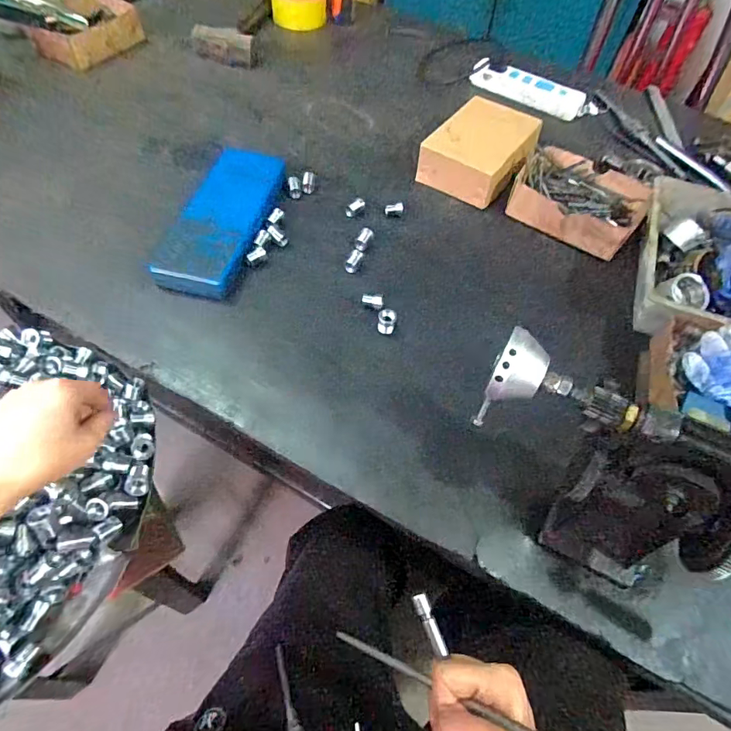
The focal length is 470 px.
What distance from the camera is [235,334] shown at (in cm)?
52.5

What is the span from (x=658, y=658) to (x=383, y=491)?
0.259m

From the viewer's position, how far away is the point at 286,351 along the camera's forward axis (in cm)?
52.2

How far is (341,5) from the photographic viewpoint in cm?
97.1

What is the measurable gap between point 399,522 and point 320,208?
1.417ft

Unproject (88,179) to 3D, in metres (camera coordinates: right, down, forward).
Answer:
(-0.371, -0.250, 0.632)

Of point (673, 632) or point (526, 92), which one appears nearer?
point (673, 632)

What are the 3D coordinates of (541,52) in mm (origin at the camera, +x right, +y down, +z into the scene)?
(475, -845, 1272)

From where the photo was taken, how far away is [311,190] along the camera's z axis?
2.194 ft

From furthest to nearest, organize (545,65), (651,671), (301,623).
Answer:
1. (545,65)
2. (301,623)
3. (651,671)

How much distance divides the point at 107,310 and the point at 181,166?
0.240 metres

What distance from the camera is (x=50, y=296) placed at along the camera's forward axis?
1.795 ft

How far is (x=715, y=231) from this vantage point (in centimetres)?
58.6

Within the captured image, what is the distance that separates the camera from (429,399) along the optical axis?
486 millimetres

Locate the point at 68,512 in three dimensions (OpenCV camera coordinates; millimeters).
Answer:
(-259, 128, 412)

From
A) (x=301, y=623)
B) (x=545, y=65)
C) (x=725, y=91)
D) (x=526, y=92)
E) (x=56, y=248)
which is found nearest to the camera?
(x=301, y=623)

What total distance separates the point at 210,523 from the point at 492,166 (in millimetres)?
824

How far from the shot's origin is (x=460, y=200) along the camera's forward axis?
2.205 ft

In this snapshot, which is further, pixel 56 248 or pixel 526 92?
pixel 526 92

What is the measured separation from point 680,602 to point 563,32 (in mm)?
1406

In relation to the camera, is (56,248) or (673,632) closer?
(673,632)

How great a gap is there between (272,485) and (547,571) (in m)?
0.690

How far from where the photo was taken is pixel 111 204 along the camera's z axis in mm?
604
